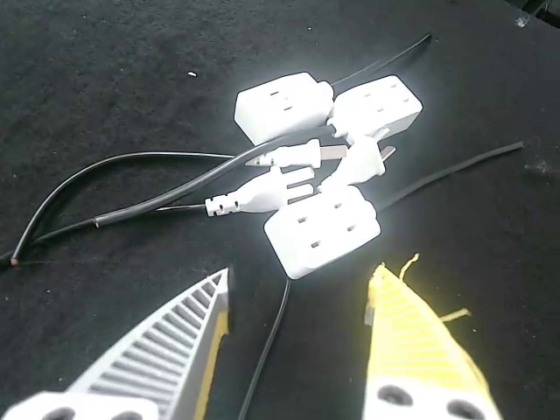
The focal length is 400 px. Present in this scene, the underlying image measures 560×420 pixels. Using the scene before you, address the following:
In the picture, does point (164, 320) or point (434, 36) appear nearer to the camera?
point (164, 320)

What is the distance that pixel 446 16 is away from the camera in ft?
1.006

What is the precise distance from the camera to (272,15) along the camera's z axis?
10.60 inches

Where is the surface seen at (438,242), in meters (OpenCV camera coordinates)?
(0.088, 0.019, 0.209)

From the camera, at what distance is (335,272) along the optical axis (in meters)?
0.190

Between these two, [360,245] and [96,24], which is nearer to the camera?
[360,245]

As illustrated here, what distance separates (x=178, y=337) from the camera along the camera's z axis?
0.296 feet

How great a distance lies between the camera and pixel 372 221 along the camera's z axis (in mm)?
186

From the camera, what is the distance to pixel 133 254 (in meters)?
0.177

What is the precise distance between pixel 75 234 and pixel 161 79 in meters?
0.101

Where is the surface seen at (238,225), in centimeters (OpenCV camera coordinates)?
(-1.5, 0.9, 19.2)

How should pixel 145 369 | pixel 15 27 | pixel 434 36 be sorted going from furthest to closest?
pixel 434 36, pixel 15 27, pixel 145 369

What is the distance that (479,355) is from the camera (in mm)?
184

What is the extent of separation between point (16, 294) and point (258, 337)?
100 mm

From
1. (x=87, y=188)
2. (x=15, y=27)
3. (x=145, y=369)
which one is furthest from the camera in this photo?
(x=15, y=27)

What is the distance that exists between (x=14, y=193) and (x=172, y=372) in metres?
0.143

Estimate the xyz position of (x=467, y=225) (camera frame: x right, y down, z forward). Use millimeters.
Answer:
(108, 10, 218)

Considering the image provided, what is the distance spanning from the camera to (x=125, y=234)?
0.180 meters

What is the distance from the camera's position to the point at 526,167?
0.247m

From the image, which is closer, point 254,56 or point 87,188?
point 87,188

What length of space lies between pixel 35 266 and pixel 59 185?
4.0cm

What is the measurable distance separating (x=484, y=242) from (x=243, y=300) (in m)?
0.134

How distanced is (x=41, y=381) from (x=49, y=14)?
0.665 ft
